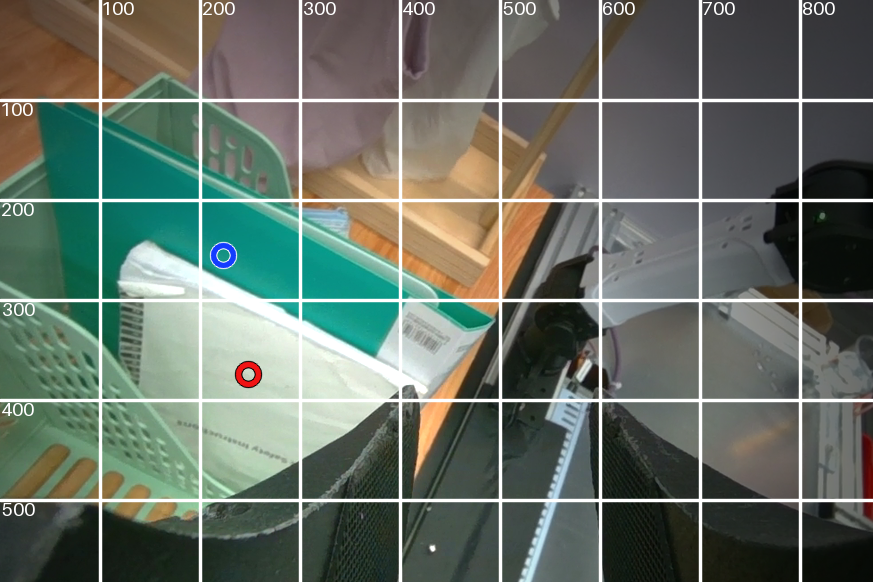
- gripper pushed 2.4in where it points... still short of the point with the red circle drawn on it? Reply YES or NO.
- YES
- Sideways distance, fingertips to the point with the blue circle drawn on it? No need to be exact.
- From here, 6in left.
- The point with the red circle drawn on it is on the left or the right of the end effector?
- Pretty sure it's left.
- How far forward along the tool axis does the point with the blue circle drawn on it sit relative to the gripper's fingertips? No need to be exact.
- Looks like 6in.
